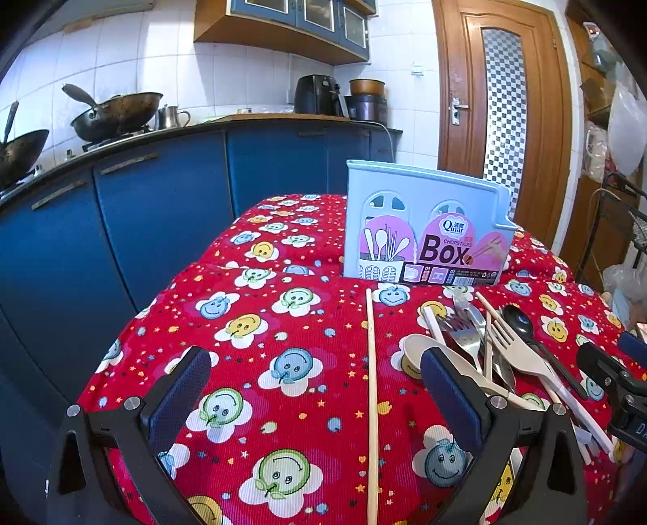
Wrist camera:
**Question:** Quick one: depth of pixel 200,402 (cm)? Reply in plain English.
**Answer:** Its depth is about 12.8 cm.

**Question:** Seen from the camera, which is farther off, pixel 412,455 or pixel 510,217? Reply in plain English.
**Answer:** Pixel 510,217, I'd say.

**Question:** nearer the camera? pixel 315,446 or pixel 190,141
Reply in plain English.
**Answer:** I'd say pixel 315,446.

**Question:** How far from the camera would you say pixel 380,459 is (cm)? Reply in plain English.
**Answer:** 10.0 cm, roughly.

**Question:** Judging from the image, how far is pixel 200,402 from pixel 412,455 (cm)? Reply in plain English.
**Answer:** 12.6 cm

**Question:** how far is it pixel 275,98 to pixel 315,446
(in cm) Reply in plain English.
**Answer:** Approximately 155.3 cm.

